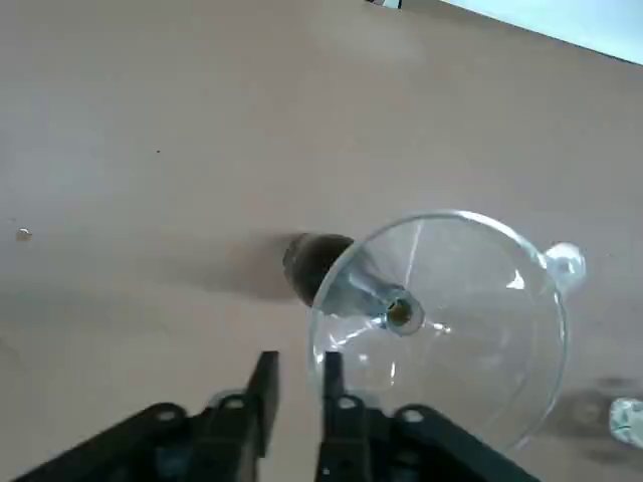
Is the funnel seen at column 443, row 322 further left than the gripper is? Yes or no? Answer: no
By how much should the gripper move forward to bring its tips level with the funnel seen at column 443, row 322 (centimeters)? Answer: roughly 9.5 centimeters
